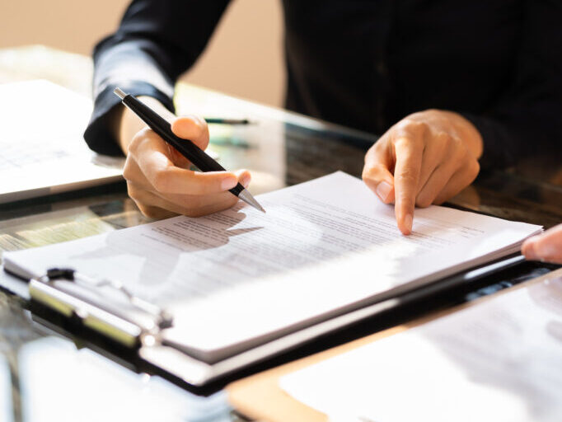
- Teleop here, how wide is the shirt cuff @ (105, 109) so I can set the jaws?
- roughly 7 cm
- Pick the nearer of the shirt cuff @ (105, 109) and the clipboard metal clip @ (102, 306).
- the clipboard metal clip
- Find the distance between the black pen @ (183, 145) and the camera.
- roughly 89 cm
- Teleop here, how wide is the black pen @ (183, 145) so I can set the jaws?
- roughly 1 cm
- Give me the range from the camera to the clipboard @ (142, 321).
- roughly 68 cm
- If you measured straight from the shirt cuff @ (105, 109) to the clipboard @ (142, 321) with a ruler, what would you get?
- roughly 40 cm
